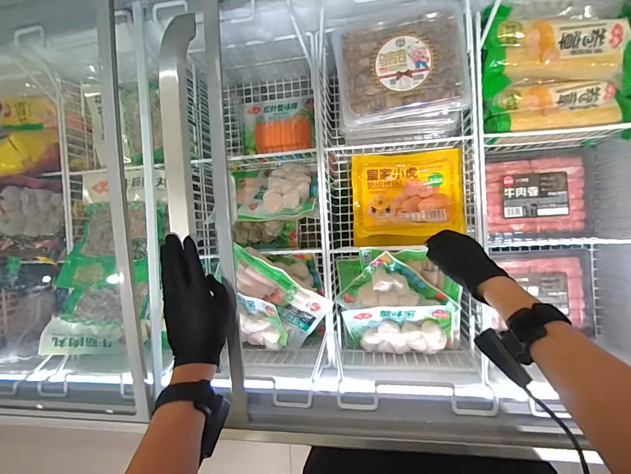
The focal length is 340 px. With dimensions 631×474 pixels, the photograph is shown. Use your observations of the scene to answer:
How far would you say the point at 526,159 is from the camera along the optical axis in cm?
69.6

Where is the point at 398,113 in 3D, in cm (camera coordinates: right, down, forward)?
(14.5, -21.5, 59.1)

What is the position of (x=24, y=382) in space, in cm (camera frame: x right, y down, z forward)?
(-53.9, 27.0, 62.8)

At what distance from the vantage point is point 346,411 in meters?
0.53

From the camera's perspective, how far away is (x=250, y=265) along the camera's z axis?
0.64 meters

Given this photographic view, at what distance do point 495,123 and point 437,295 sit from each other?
33.2 centimetres

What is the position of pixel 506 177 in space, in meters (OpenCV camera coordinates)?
(0.385, -0.120, 0.683)

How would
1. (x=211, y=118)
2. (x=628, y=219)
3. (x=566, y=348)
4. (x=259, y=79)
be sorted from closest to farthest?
(x=566, y=348)
(x=211, y=118)
(x=628, y=219)
(x=259, y=79)

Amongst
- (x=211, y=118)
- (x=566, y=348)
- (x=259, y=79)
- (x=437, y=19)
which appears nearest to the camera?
(x=566, y=348)

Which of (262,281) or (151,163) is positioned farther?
(262,281)

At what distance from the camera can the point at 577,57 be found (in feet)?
1.83

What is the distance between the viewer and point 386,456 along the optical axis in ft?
1.60

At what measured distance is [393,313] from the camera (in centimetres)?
61.7

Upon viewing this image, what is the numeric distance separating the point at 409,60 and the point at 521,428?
0.58m

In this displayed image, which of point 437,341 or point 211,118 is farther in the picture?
point 437,341

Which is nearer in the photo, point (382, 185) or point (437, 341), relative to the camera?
point (437, 341)

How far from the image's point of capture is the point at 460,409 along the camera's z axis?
1.633ft

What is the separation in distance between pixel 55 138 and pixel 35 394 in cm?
51.3

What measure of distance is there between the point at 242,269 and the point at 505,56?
601 mm

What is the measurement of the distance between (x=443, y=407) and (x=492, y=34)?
60.8 centimetres

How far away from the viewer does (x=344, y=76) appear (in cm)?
59.4

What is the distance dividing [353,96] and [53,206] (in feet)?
2.16

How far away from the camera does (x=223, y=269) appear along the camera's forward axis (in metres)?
0.50
